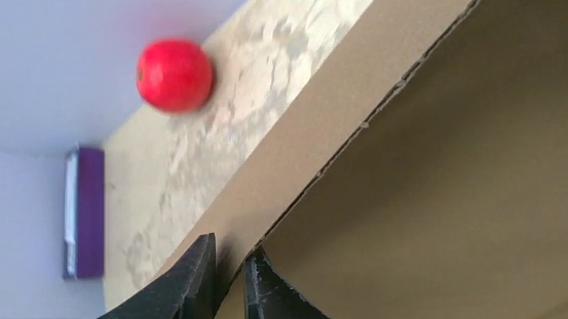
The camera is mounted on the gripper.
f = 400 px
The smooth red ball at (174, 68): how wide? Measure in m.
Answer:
Around 0.074 meters
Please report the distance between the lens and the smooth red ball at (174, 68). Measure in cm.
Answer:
Around 38.3 centimeters
